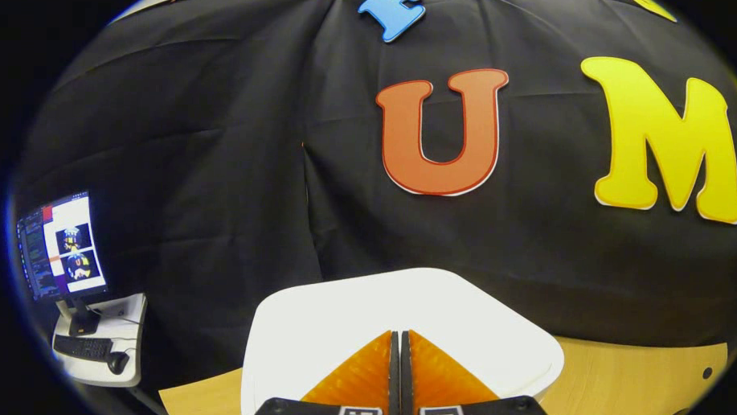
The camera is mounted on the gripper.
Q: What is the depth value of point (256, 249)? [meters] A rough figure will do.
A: 0.72 metres
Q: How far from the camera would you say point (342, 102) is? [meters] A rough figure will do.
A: 0.65 metres
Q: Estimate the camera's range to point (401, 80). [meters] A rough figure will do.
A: 0.54 metres
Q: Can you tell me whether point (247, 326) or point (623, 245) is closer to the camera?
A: Point (623, 245)
